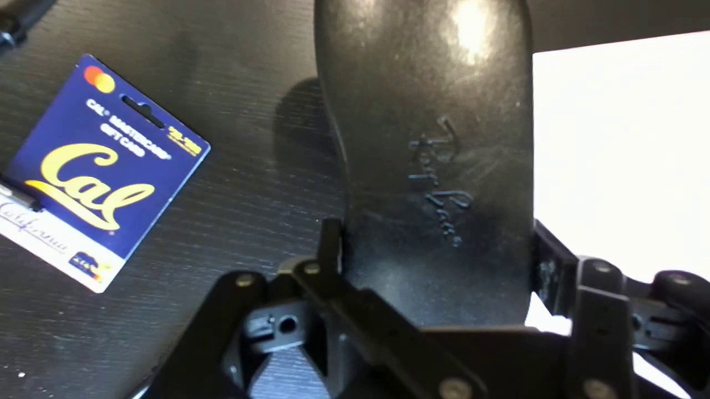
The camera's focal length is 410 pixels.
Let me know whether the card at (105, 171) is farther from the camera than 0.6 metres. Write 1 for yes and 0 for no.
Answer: 0
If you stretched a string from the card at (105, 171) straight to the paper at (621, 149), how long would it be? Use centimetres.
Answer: 37.3 centimetres
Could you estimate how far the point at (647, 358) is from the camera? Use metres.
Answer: 0.117 metres
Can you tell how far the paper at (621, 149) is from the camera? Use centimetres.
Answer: 31.1 centimetres
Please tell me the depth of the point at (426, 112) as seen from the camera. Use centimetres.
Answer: 13.5 centimetres
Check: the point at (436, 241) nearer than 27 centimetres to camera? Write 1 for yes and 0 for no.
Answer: 1
